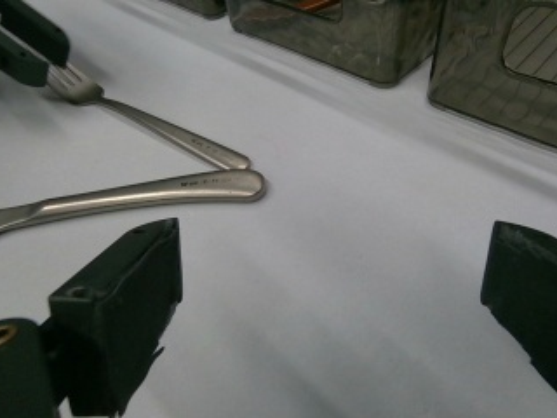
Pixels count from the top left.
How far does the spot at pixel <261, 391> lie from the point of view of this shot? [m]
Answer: Approx. 0.124 meters
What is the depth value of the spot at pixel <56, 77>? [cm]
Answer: Approx. 26.1 centimeters
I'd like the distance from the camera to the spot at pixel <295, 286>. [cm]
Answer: Approx. 14.6 centimeters
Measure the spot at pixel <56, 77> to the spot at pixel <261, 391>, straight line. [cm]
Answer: Approx. 24.9 centimeters
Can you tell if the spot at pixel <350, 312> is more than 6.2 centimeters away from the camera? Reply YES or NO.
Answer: YES
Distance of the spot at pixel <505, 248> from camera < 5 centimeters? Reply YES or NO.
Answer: NO
